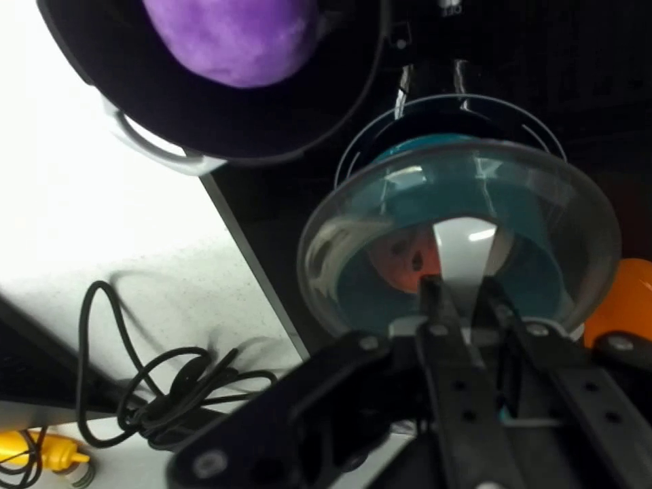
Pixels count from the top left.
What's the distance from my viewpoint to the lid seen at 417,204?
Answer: Maybe 16.2 centimeters.
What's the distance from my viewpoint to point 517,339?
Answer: Maybe 12.1 centimeters.
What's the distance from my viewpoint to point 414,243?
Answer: Maybe 17.9 centimeters.
